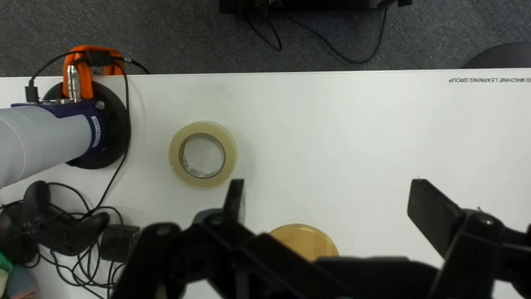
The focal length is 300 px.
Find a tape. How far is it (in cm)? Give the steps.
Pixel: (200, 179)
Opposite edges: (169, 154), (237, 154)
Apparent size = 237 - 169 = 68 px
True size ≈ 11.9 cm
Distance from the camera = focal length · true size / apparent size = 300 · 11.9 / 68 = 52.5 cm
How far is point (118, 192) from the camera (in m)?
0.58
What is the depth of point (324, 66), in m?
1.20
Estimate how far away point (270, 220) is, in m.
0.56
